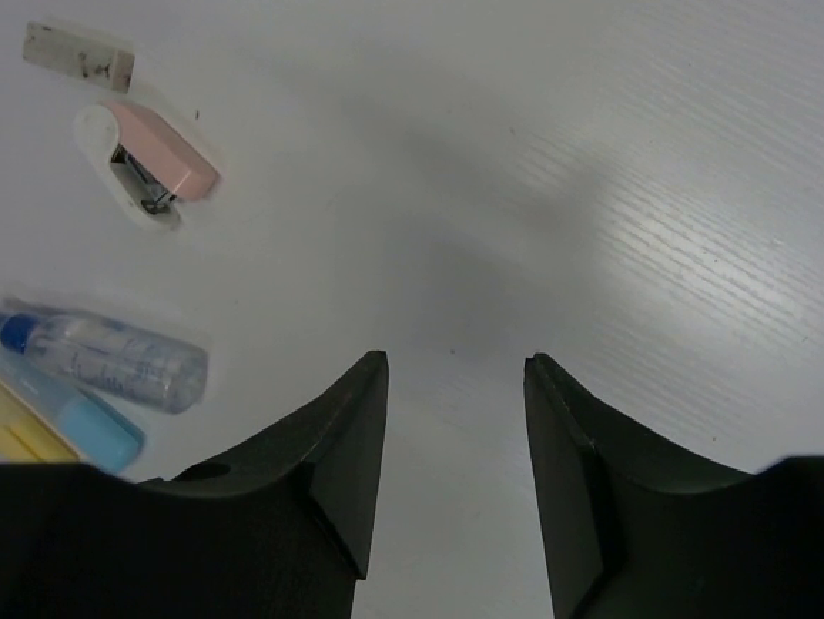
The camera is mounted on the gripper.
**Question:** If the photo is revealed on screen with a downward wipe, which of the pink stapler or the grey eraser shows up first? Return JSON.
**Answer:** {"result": "the grey eraser"}

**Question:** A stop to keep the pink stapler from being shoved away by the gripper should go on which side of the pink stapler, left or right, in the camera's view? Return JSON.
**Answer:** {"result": "left"}

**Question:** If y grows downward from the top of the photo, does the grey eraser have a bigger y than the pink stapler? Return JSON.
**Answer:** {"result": "no"}

